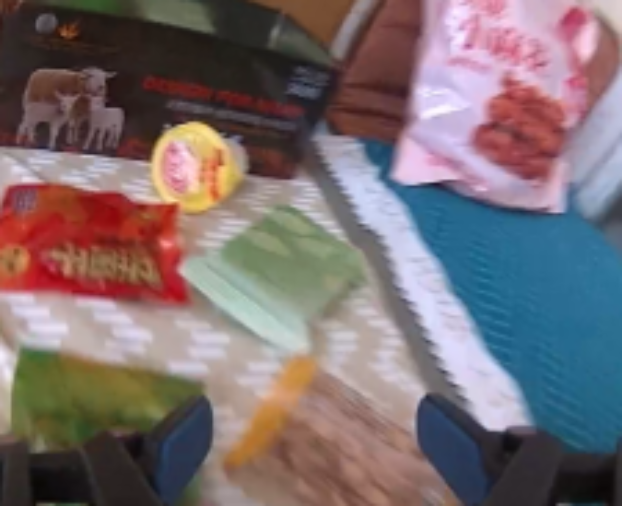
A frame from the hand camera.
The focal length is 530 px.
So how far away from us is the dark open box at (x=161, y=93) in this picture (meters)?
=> 0.273 m.
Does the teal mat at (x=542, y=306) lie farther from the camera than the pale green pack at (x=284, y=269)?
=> Yep.
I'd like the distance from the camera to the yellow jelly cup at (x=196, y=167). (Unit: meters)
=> 0.267 m.
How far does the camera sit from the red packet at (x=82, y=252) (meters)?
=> 0.210 m.
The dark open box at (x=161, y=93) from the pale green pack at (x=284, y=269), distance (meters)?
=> 0.123 m.
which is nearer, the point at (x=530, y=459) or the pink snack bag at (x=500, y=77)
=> The point at (x=530, y=459).
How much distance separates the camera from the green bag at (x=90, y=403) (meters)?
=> 0.158 m.
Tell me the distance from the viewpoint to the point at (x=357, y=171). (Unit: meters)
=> 0.385 m.
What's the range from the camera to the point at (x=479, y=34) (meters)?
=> 0.380 m.
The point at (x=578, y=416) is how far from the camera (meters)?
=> 0.285 m.
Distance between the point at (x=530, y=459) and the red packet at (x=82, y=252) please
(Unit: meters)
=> 0.191 m.
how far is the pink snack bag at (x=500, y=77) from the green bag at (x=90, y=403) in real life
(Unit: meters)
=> 0.374 m.
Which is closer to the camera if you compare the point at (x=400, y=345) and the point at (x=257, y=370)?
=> The point at (x=257, y=370).
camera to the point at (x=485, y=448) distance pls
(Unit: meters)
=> 0.096 m.
